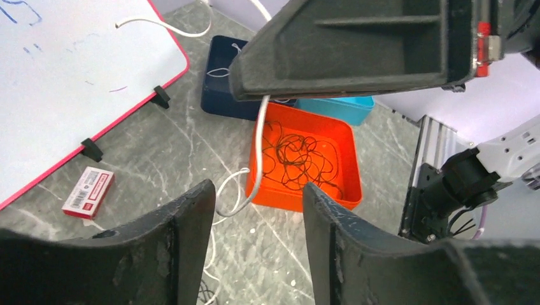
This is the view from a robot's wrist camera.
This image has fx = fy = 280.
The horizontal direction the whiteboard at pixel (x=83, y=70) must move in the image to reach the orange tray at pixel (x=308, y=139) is right.
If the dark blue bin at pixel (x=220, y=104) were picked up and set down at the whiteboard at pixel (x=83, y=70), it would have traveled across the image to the left.
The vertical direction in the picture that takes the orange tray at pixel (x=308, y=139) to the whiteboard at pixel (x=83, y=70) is up.
